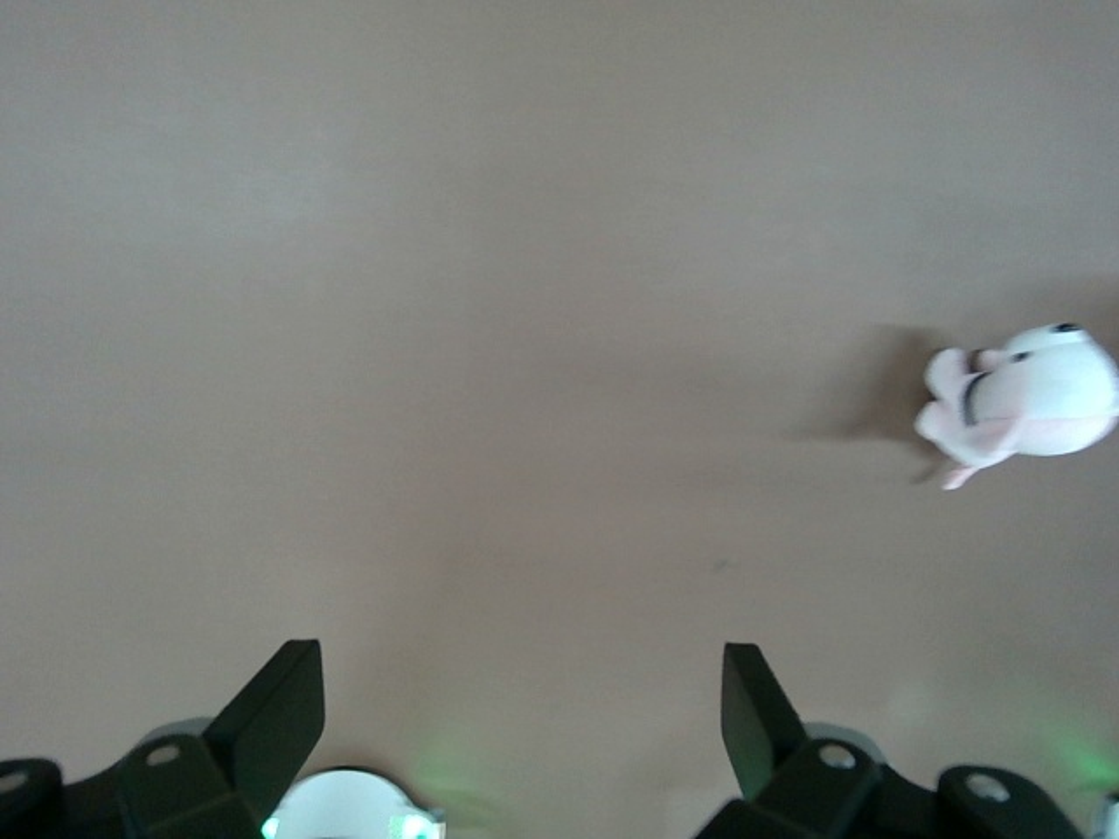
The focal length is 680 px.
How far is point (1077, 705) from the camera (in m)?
0.836
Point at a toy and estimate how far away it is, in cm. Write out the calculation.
Pixel: (1042, 394)
Endpoints: (1002, 350), (1034, 455)
Size in pixels = √((1034 − 1002)² + (455 − 350)²) = 110 px
True size ≈ 9.6 cm
Depth = focal length × true size / size in pixels = 680 × 9.6 / 110 = 59.3 cm
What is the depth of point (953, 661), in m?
0.796
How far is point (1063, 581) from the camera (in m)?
0.791
